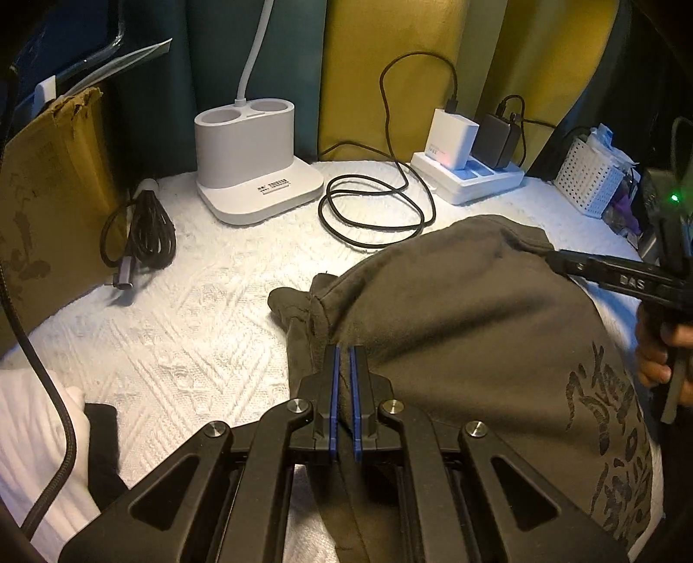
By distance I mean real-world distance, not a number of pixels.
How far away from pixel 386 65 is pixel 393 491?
0.31 meters

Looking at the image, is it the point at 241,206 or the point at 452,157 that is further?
the point at 452,157

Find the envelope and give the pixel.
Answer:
(48, 195)

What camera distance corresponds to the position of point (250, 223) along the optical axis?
188mm

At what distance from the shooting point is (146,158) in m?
0.18

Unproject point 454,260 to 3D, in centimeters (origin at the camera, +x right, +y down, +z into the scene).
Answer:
(7.0, -1.7, 16.1)

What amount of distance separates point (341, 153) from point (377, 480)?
0.972ft

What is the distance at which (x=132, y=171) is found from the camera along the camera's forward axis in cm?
17.5

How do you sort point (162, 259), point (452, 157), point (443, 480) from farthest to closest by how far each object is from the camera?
1. point (452, 157)
2. point (162, 259)
3. point (443, 480)

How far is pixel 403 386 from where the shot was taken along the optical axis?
0.11 meters

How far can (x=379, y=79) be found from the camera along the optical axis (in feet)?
0.64

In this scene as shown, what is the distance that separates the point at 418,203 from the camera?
0.24 m

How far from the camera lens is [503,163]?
0.876 feet

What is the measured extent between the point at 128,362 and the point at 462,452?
0.16m

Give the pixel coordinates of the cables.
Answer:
[368, 208]

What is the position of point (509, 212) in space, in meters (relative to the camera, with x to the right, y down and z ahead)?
(0.193, -0.088, 0.262)

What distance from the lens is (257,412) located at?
0.11 meters

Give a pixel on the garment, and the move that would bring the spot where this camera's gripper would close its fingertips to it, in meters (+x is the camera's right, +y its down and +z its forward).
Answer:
(455,312), offset (0.057, -0.022, -0.002)

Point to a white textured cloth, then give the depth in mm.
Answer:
(182,329), 129 mm

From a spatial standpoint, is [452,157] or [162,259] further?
[452,157]

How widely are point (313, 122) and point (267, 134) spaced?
0.07 meters
